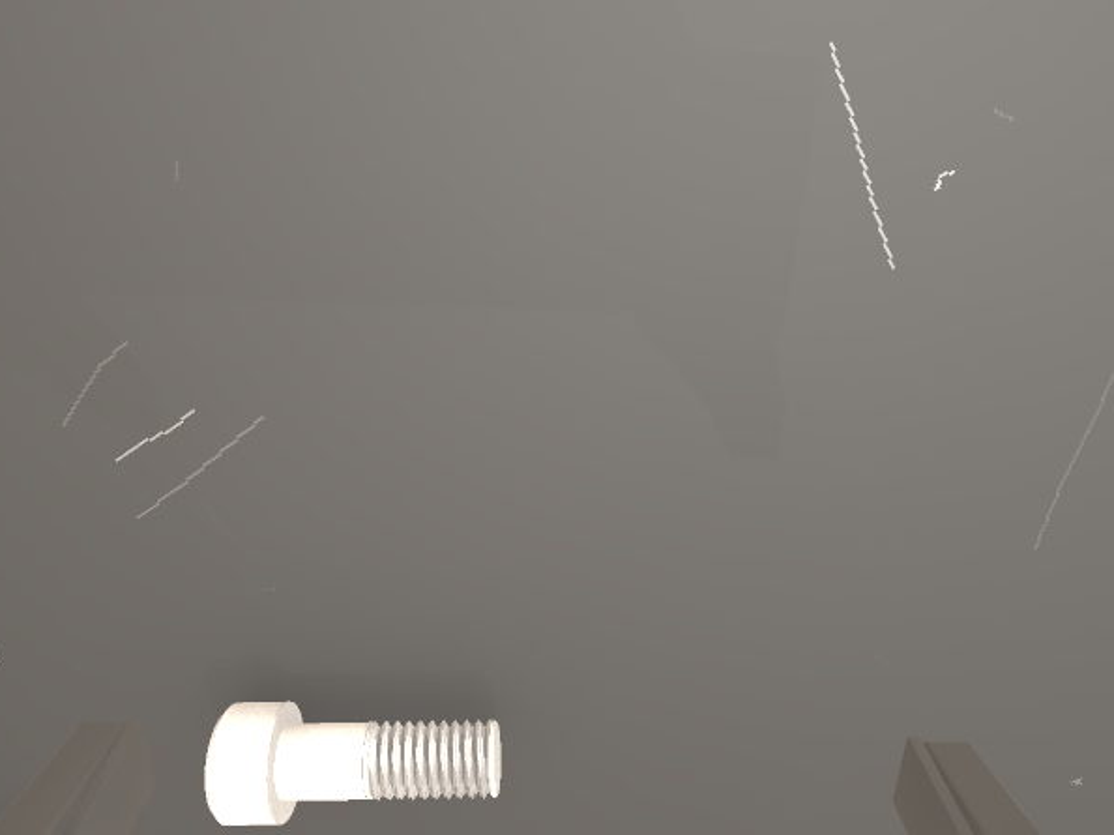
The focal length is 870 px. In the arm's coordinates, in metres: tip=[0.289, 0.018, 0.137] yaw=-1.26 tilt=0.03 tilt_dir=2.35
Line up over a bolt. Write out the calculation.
Bolt: at (337, 762)
Going straight down, the gripper lands at: (534, 531)
Offset right in the picture ≈ -0.039 m
Offset up in the picture ≈ -0.047 m
Picture right, in the arm's axes = (cos(yaw), sin(yaw)) = (cos(-1.26), sin(-1.26)) = (0.306, -0.952)
Picture up, in the arm's axes = (-sin(yaw), cos(yaw)) = (0.952, 0.306)
Move = offset right * picture right + offset up * picture up = -0.039 * (0.306, -0.952) + (-0.047) * (0.952, 0.306) = (-0.057, 0.023) m
Goal = tip + move = (0.289, 0.018) + (-0.057, 0.023) = (0.232, 0.041) m
Length of the move = sqrt((-0.057)^2 + 0.023^2) = 0.061 m
Lined up already (within 0.02 m)? 0.061 >= 0.02, so no
